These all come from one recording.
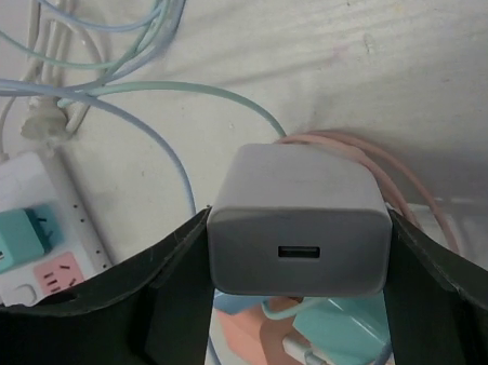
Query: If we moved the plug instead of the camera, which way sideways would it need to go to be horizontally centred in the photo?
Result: right
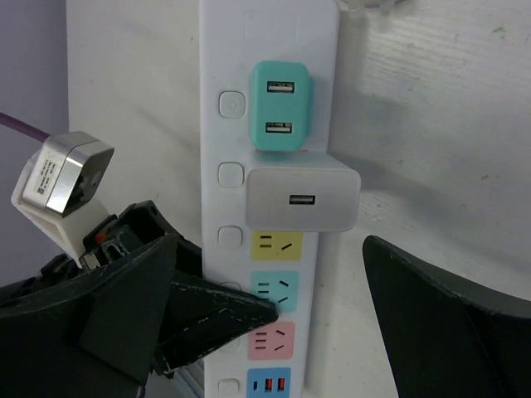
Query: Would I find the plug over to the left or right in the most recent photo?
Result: left
